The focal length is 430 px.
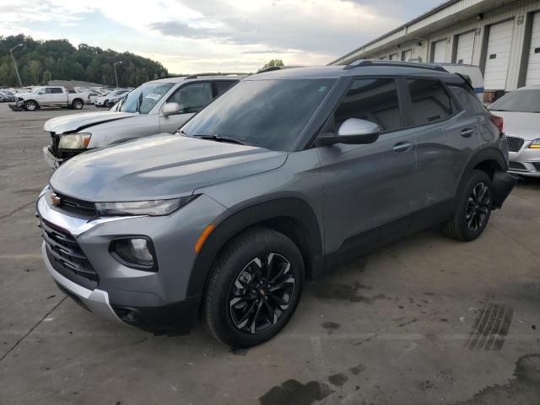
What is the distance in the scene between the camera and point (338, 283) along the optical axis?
12.5ft

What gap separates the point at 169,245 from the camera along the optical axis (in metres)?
2.33

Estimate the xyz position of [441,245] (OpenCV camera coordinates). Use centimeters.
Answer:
(185, 47, 463)

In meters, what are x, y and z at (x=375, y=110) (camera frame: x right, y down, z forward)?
(0.86, -0.75, 3.53)

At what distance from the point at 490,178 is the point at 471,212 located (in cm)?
54

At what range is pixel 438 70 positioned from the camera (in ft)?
14.2

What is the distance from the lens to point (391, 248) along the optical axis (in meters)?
4.58

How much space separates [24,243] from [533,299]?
5116mm

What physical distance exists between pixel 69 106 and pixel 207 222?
1407 inches

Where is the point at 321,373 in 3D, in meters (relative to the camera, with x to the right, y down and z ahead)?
(0.32, 1.05, 2.65)

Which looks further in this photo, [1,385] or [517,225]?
[517,225]

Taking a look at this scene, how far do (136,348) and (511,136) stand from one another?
6776 mm

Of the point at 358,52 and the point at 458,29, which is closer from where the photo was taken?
the point at 458,29

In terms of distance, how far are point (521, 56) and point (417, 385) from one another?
49.0 feet

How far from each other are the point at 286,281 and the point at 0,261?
3.22m

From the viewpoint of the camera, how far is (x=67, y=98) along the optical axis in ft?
107

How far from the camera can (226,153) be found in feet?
9.55

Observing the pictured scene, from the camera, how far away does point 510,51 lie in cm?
1496

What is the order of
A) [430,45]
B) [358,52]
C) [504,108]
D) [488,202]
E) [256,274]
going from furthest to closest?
[358,52], [430,45], [504,108], [488,202], [256,274]

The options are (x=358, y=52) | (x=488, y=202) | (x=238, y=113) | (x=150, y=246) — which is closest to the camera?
(x=150, y=246)

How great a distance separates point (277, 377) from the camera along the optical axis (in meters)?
2.62

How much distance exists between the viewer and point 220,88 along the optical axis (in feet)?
25.3
